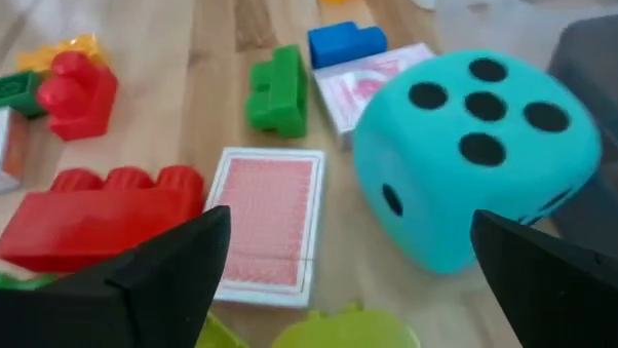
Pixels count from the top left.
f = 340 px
Q1. Viewing this photo on a small screen that starts at the top and scrolls down, which of the pink-white card located at (267, 183) or the blue brick located at (343, 43) comes into view last?
A1. the pink-white card

Q2. If the camera were pointing due north, would the pink-white card located at (267, 183) be east or west of the die located at (477, 138)?
A2. west

Q3. Which side edge of the image is the blue brick located at (343, 43) not nearer to than the die located at (477, 138), right or left?
A3. right

Q4. When a scanner sweeps this picture from top to bottom, does it reach the pink-white card located at (267, 183) later than the blue brick located at (343, 43)?
A4. yes

Q5. In a re-render with exponential distance fog, which would show weaker contrast, the blue brick located at (343, 43) or the die located at (477, 138)?
A5. the blue brick

